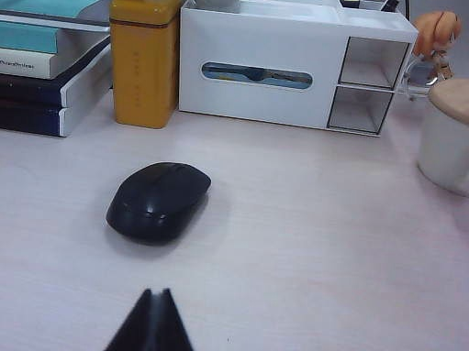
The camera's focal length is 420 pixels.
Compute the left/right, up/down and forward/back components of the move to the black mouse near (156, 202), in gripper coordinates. left 0.9 inches, down 4.9 inches, forward 6.7 inches
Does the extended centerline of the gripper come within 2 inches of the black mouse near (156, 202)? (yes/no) no
